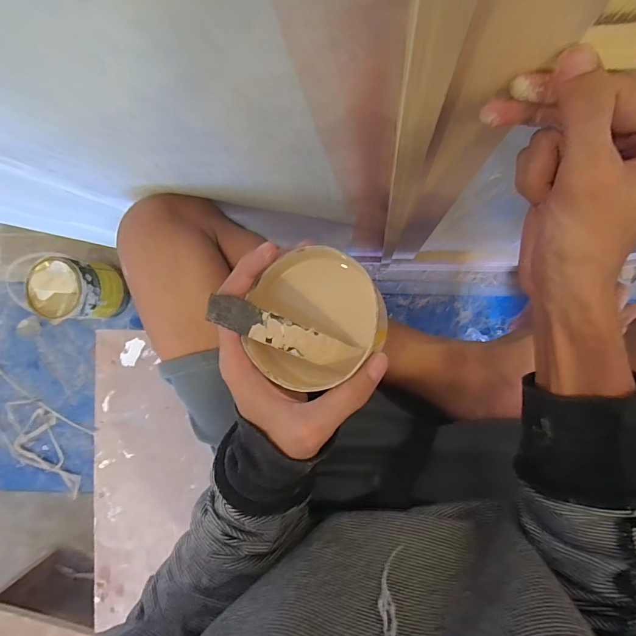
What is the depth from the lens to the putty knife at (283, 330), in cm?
24.5
